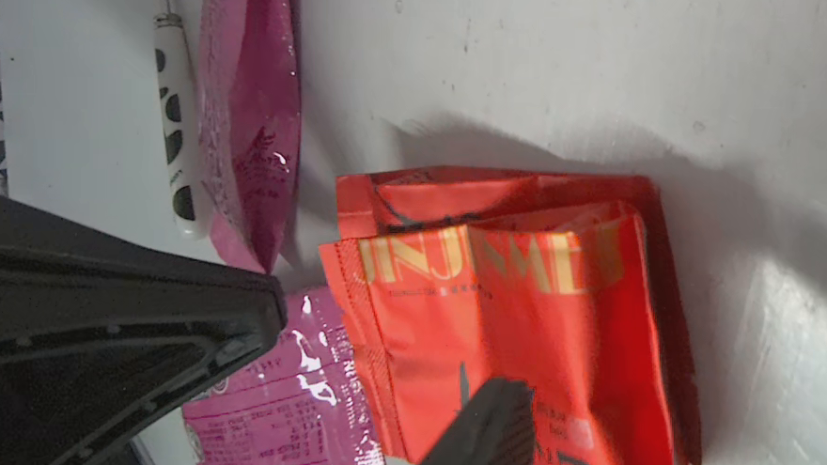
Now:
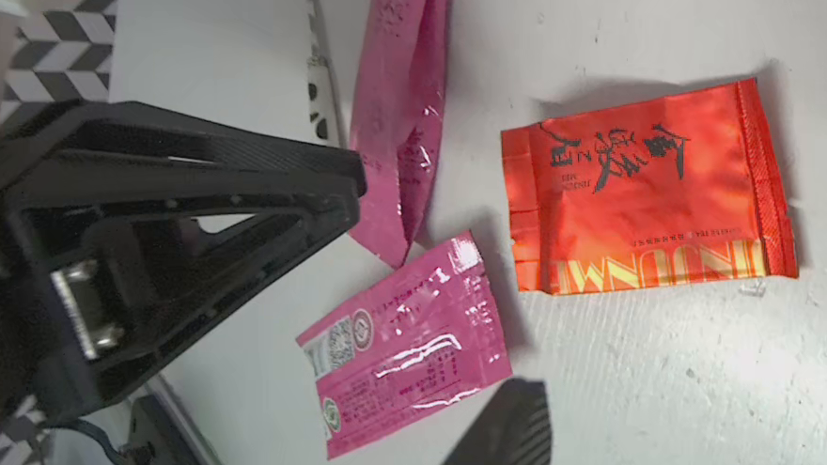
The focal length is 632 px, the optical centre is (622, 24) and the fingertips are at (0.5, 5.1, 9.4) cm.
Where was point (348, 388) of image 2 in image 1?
[209, 430]
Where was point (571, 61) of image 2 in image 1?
[438, 74]
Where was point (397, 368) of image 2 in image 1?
[258, 423]
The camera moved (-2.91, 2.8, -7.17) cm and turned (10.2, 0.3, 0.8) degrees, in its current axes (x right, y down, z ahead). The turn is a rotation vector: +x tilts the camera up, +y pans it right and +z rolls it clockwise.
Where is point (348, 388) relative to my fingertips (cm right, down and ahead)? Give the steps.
Same point in image 1: (209, 430)
Lens distortion: small
Without the rotation = (209, 430) rotated by (-10.2, -0.3, -0.8) degrees = (149, 621)
Disparity in y = 621 − 388 = 233 px
Pixels from centre = 621 − 24 = 597 px
Depth = (focal length × move down − pixels from centre × move ahead) / disparity = (632 × 2.8 − 597 × (-7.17)) / 233 = (1769.6 − (-4280.49)) / 233 = 6050.09 / 233 = 26.0 cm
Right of the camera ≈ -11.4 cm
Down from the camera ≈ 14.0 cm
Offset = (right, down, depth) − fingertips = (-11.4, 14.0, 26.0) − (0.5, 5.1, 9.4) = (-11.9, 8.9, 16.6) cm
Between the fingers? no
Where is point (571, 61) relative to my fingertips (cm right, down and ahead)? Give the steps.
Same point in image 1: (438, 74)
Lens distortion: small
Without the rotation = (438, 74) rotated by (-10.2, -0.3, -0.8) degrees = (430, 193)
Disparity in x = 430 − 571 = -141 px
Pixels from centre = 430 − 622 = -192 px
Depth = (focal length × move right − pixels from centre × move ahead) / disparity = (632 × (-2.91) − (-192) × (-7.17)) / (-141) = (-1839.12 − 1376.64) / (-141) = -3215.76 / (-141) = 22.8 cm
Right of the camera = (x − centre x) × depth / focal length = (571 − 622) × 22.8 / 632 = -1.8 cm
Down from the camera = (y − centre y) × depth / focal length = (61 − 24) × 22.8 / 632 = 1.3 cm
Offset = (right, down, depth) − fingertips = (-1.8, 1.3, 22.8) − (0.5, 5.1, 9.4) = (-2.3, -3.8, 13.4) cm
Between the fingers? no
